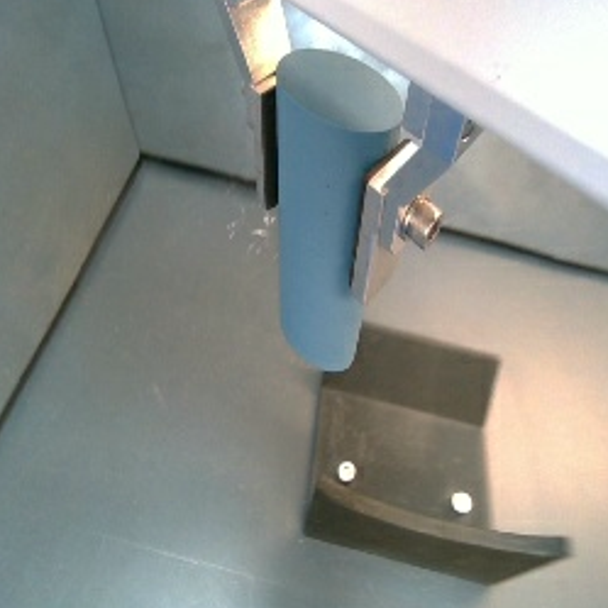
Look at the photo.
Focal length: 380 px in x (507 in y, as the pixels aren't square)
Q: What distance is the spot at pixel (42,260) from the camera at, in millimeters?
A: around 282 mm
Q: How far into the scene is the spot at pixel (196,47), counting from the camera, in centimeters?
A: around 35.0 cm
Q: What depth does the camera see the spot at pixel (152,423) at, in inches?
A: around 10.3 in
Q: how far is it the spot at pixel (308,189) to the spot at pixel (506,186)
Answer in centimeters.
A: around 29.2 cm
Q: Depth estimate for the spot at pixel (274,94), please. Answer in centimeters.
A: around 13.1 cm
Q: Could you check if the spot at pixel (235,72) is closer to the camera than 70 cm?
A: yes
